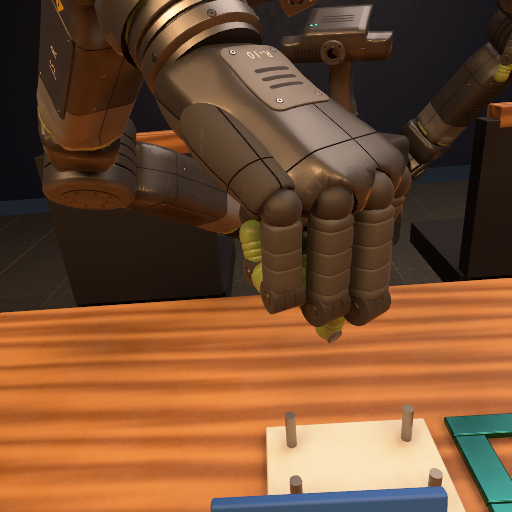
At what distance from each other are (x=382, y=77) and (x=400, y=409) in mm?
5153

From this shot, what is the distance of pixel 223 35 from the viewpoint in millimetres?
186

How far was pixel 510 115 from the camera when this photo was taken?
1045 mm

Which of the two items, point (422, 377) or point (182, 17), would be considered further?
point (422, 377)

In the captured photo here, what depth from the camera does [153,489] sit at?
1.332 ft

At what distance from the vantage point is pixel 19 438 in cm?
47.7

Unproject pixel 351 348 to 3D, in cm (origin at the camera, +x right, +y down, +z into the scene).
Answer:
(12.4, 12.0, 57.3)

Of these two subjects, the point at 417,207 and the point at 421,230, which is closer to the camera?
the point at 421,230

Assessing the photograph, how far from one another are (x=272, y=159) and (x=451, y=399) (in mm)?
423

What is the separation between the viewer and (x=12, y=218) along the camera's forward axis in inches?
191.56

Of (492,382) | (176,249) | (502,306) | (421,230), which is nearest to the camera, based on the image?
(492,382)

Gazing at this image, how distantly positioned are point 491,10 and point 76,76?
570.0 centimetres

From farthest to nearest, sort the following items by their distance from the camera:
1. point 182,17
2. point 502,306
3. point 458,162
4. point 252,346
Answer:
point 458,162, point 502,306, point 252,346, point 182,17

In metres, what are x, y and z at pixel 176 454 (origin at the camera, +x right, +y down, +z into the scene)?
(-0.079, 0.197, 0.440)

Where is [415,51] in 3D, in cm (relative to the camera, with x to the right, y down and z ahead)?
(175.1, -224.5, 486.1)

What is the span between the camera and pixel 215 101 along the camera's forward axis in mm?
175

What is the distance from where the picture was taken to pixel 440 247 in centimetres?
141.8

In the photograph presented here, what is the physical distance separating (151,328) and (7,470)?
257 mm

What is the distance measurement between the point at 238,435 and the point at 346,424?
0.363 feet

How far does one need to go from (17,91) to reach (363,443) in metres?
5.80

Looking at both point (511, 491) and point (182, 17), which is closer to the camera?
point (182, 17)

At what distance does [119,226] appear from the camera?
45.86 inches

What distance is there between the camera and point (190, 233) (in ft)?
3.85
